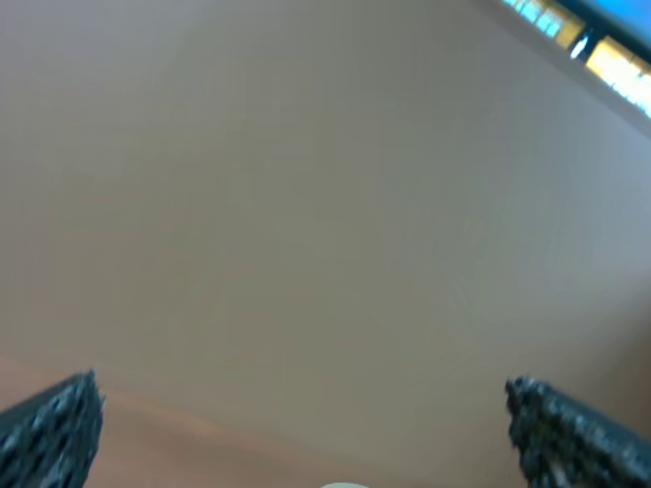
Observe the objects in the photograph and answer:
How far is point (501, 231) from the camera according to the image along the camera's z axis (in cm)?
72.9

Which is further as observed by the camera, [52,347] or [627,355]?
[627,355]

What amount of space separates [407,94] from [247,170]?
0.26 meters

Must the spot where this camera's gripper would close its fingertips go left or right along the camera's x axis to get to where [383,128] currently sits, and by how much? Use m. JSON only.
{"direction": "right", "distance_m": 0.087}

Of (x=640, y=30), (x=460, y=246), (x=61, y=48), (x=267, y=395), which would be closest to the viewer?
(x=61, y=48)

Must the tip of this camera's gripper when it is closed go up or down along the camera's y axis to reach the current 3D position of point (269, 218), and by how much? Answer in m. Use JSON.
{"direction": "up", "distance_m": 0.069}

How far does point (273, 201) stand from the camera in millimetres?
616

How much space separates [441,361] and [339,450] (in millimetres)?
221

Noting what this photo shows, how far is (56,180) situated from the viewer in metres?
0.54

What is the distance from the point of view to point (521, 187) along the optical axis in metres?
0.73

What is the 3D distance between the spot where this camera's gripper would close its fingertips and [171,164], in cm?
53.3

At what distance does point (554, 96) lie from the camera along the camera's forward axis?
2.348 ft

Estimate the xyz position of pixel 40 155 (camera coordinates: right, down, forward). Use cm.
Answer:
(-34.9, -10.8, 52.5)

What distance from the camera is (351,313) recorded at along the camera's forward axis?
0.68m

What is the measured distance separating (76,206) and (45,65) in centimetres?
17.0

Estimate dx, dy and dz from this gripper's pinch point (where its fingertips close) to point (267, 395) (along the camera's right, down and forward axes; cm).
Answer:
(-8.4, 19.3, 56.4)

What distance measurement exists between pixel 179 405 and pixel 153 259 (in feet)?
0.71

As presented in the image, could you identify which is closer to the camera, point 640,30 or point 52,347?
point 52,347

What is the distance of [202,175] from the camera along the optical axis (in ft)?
1.92

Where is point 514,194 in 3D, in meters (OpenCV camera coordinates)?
(0.309, -0.081, 0.725)

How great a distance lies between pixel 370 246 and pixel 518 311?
304mm

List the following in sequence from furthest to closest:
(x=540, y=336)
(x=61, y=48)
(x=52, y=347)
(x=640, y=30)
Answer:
(x=640, y=30) > (x=540, y=336) > (x=52, y=347) > (x=61, y=48)

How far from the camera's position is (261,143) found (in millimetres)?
598

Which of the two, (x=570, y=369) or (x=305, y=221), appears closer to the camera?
(x=305, y=221)

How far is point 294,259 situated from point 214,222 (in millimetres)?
125

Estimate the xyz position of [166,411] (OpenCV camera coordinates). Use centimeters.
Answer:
(-22.0, 23.1, 59.9)

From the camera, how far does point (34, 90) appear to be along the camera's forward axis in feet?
1.68
